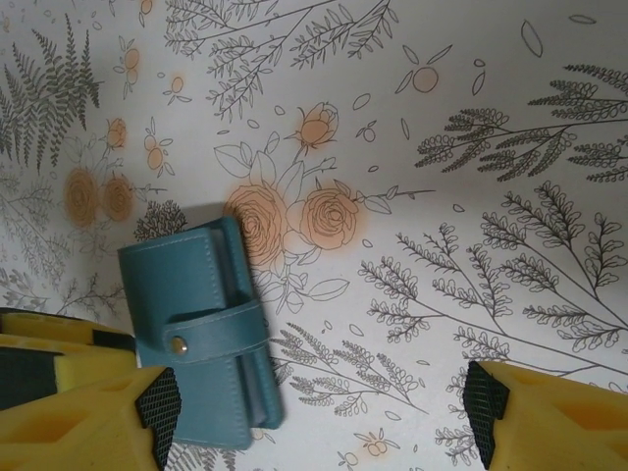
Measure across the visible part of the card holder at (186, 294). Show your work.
Real span ≈ 10.3 cm
Edge pixels: (172, 235), (235, 449)
Span in the image = √((235 - 172)² + (449 - 235)²) = 223 px
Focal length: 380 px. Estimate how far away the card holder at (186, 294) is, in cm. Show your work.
Distance from the camera = focal length × real span / span in the image = 380 × 10.3 / 223 = 17.6 cm
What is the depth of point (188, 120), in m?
0.20
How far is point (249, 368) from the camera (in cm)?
17.3
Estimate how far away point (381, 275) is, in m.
0.15
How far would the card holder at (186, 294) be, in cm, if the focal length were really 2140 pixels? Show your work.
Distance from the camera = focal length × real span / span in the image = 2140 × 10.3 / 223 = 98.8 cm
